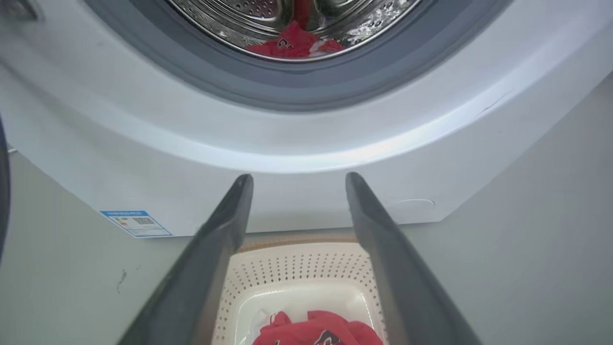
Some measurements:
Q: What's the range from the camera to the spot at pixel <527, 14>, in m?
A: About 0.18 metres
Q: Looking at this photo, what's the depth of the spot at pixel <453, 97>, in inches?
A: About 9 inches
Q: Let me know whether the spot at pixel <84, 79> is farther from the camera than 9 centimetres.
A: Yes
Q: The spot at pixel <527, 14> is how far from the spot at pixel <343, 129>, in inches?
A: About 7 inches
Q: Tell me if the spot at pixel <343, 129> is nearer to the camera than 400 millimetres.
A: Yes
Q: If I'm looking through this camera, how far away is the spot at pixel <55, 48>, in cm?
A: About 18 centimetres
